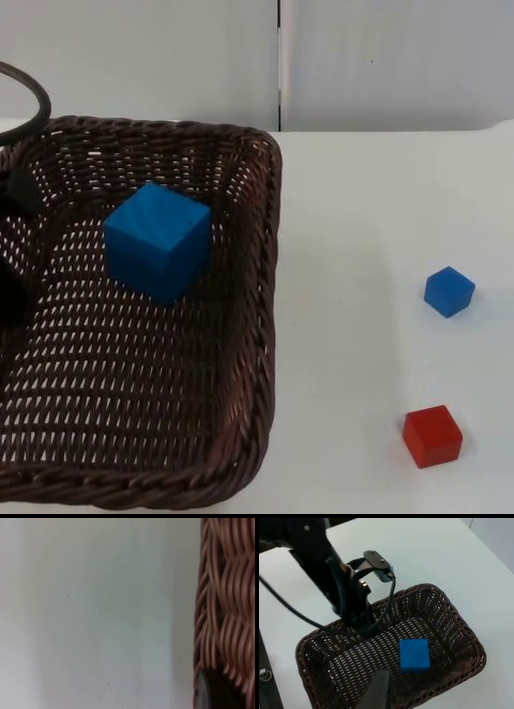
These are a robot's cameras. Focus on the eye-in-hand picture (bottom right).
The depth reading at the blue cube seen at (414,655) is 0.451 m.
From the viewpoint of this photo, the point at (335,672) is 0.539 m away.
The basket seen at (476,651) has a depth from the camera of 0.441 m.
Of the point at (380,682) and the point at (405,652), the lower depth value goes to the point at (380,682).
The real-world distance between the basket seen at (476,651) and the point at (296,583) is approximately 0.515 m.
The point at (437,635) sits 0.573 m from the camera.
